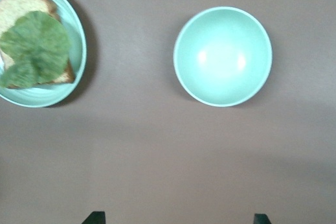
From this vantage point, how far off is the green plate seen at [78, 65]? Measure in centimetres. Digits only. 41.2
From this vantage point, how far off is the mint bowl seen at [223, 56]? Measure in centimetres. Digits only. 39.0
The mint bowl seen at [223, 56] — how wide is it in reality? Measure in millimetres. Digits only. 138
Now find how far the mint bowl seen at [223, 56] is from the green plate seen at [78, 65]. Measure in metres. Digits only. 0.238
